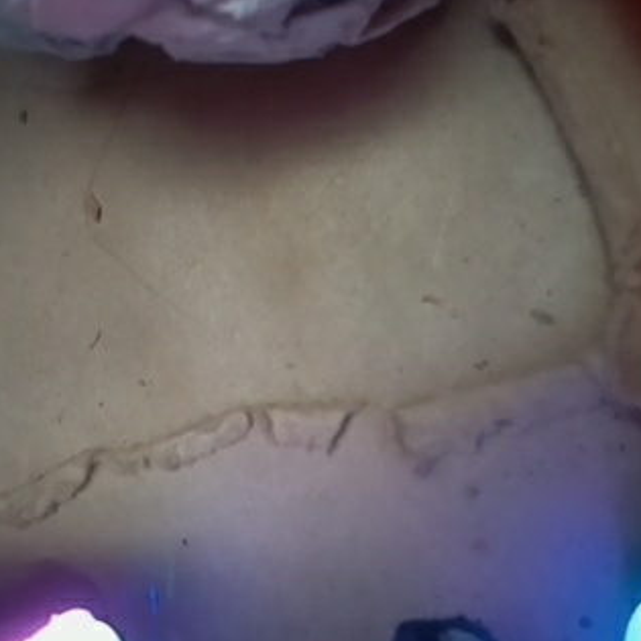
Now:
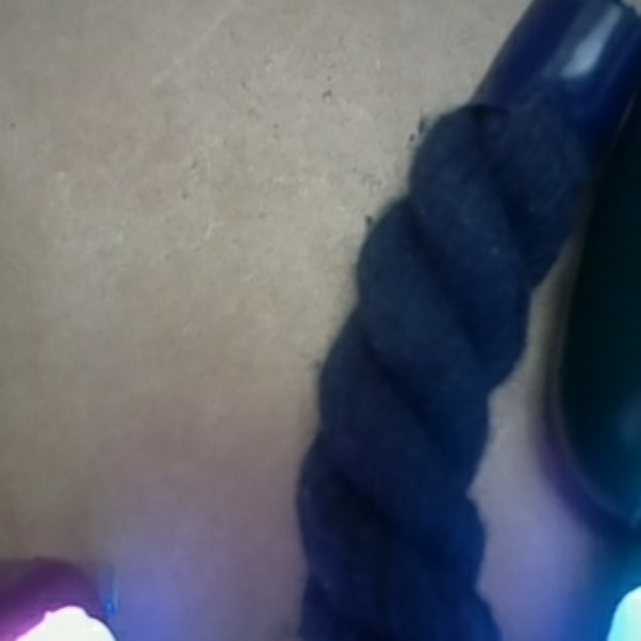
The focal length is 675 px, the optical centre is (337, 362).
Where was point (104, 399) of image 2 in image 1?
out of view
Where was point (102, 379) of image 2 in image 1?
out of view
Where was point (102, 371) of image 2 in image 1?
out of view
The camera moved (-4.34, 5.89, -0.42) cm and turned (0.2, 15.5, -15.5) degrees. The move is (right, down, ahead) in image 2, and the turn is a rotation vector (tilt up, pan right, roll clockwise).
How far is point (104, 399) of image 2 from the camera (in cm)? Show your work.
Same point in image 1: out of view, so can't triangulate
Depth ≈ 6.7 cm
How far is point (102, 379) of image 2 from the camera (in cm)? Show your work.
Same point in image 1: out of view, so can't triangulate
Depth ≈ 6.7 cm
